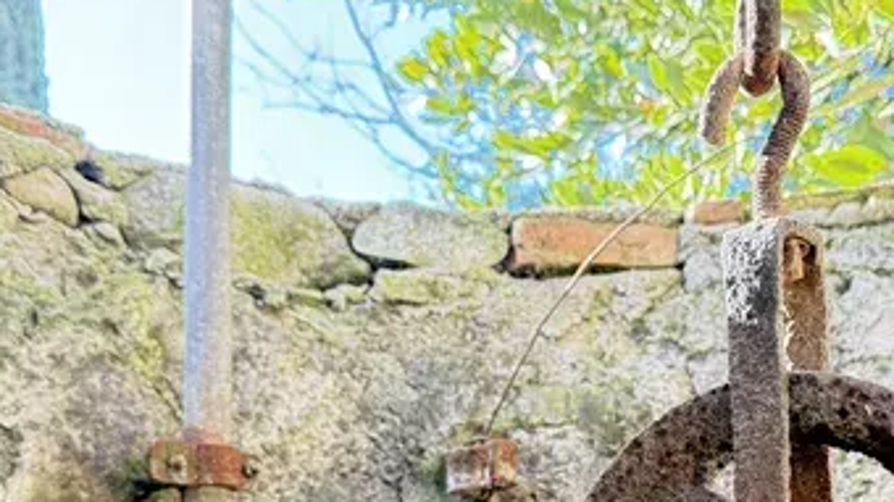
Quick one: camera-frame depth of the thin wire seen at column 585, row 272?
116.2 cm.
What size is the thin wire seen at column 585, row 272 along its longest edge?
27.4 cm.
